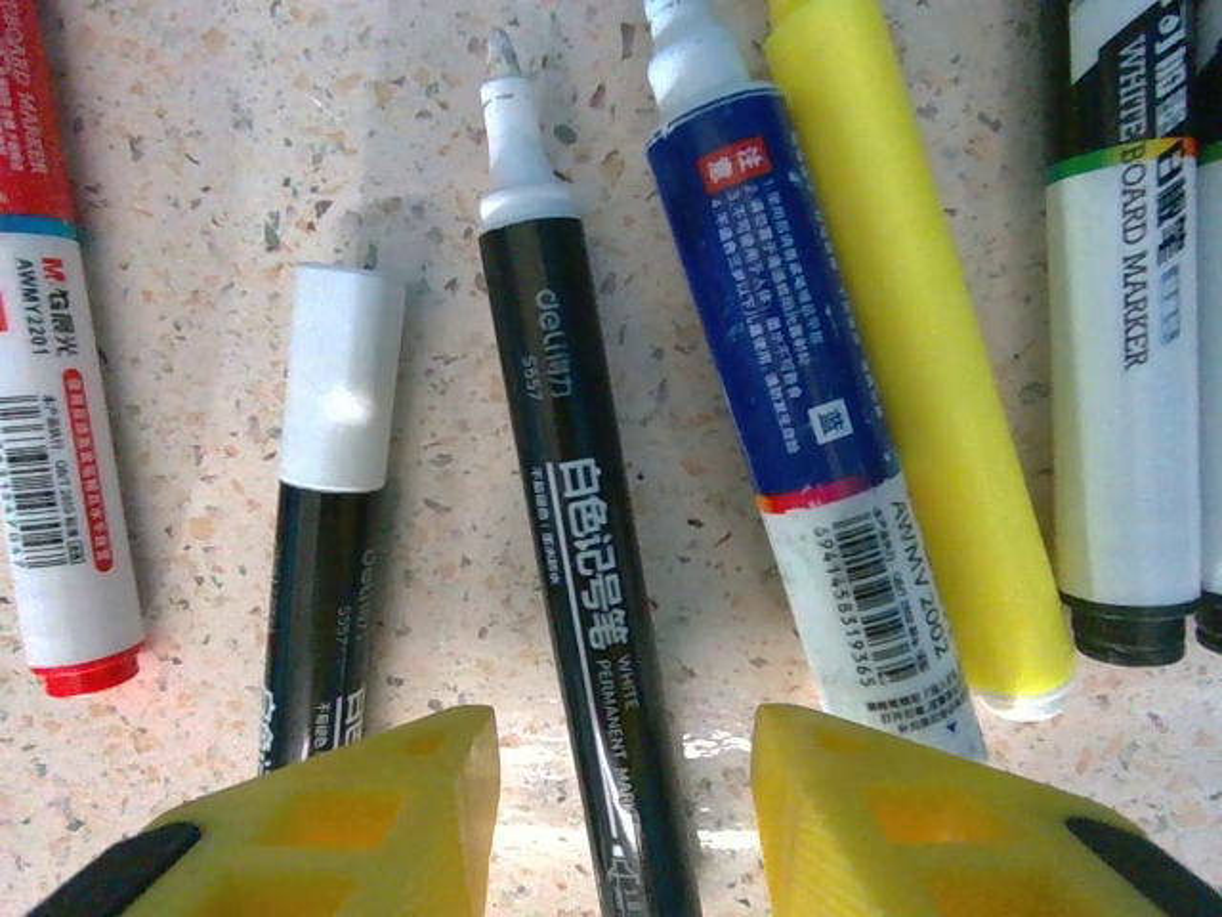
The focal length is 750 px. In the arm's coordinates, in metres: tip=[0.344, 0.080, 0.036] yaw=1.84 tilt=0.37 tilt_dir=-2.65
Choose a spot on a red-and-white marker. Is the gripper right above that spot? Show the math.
Red-and-white marker: pixel (58, 383)
Spot straight below the gripper: (630, 711)
Gap right in the picture: about -0.085 m
Gap up in the picture: about 0.046 m
Picture right, in the arm's axes = (cos(yaw), sin(yaw)) = (cos(1.84), sin(1.84)) = (-0.266, 0.964)
Picture up, in the arm's axes = (-sin(yaw), cos(yaw)) = (-0.964, -0.266)
Move = gap right * picture right + gap up * picture up = -0.085 * (-0.266, 0.964) + 0.046 * (-0.964, -0.266) = (-0.022, -0.094) m
New position = tip + move = (0.344, 0.080) + (-0.022, -0.094) = (0.322, -0.014) m
Distance to move = sqrt((-0.022)^2 + (-0.094)^2) = 0.097 m
Lined up (within 0.02 m)? 0.097 >= 0.02, so no
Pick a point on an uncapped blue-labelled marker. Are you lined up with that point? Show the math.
Uncapped blue-labelled marker: pixel (800, 383)
Spot straight below the gripper: (630, 711)
Gap right in the picture: about 0.022 m
Gap up in the picture: about 0.045 m
Picture right, in the arm's axes = (cos(yaw), sin(yaw)) = (cos(1.84), sin(1.84)) = (-0.266, 0.964)
Picture up, in the arm's axes = (-sin(yaw), cos(yaw)) = (-0.964, -0.266)
Move = gap right * picture right + gap up * picture up = 0.022 * (-0.266, 0.964) + 0.045 * (-0.964, -0.266) = (-0.049, 0.009) m
New position = tip + move = (0.344, 0.080) + (-0.049, 0.009) = (0.295, 0.089) m
Distance to move = sqrt((-0.049)^2 + 0.009^2) = 0.050 m
Lined up (within 0.02 m)? 0.050 >= 0.02, so no
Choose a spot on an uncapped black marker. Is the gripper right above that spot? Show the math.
Uncapped black marker: pixel (573, 575)
Spot straight below the gripper: (630, 711)
Gap right in the picture: about -0.007 m
Gap up in the picture: about 0.020 m
Picture right, in the arm's axes = (cos(yaw), sin(yaw)) = (cos(1.84), sin(1.84)) = (-0.266, 0.964)
Picture up, in the arm's axes = (-sin(yaw), cos(yaw)) = (-0.964, -0.266)
Move = gap right * picture right + gap up * picture up = -0.007 * (-0.266, 0.964) + 0.020 * (-0.964, -0.266) = (-0.017, -0.012) m
New position = tip + move = (0.344, 0.080) + (-0.017, -0.012) = (0.327, 0.068) m
Distance to move = sqrt((-0.017)^2 + (-0.012)^2) = 0.021 m
Lined up (within 0.02 m)? 0.021 >= 0.02, so no
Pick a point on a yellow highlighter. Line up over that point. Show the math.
Yellow highlighter: pixel (917, 344)
Spot straight below the gripper: (630, 711)
Gap right in the picture: about 0.036 m
Gap up in the picture: about 0.049 m
Picture right, in the arm's axes = (cos(yaw), sin(yaw)) = (cos(1.84), sin(1.84)) = (-0.266, 0.964)
Picture up, in the arm's axes = (-sin(yaw), cos(yaw)) = (-0.964, -0.266)
Move = gap right * picture right + gap up * picture up = 0.036 * (-0.266, 0.964) + 0.049 * (-0.964, -0.266) = (-0.057, 0.022) m
New position = tip + move = (0.344, 0.080) + (-0.057, 0.022) = (0.287, 0.102) m
Distance to move = sqrt((-0.057)^2 + 0.022^2) = 0.061 m
Lined up to begin with (within 0.02 m)? 0.061 >= 0.02, so no
